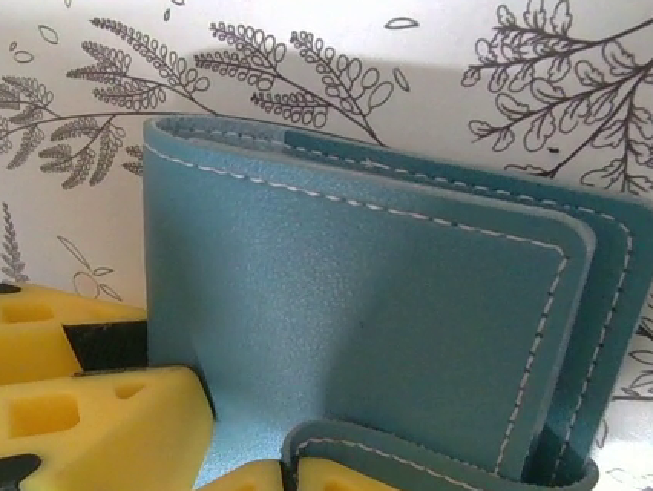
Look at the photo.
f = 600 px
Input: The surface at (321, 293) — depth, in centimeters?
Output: 8.9 centimeters.
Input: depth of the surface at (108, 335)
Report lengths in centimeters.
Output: 11.8 centimeters.
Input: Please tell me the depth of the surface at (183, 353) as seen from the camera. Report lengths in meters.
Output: 0.108 meters.
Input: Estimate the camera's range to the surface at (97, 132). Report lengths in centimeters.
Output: 12.4 centimeters.
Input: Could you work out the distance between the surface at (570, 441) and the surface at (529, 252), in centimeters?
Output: 3.4 centimeters.
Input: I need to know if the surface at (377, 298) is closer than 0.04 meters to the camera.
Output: Nope.
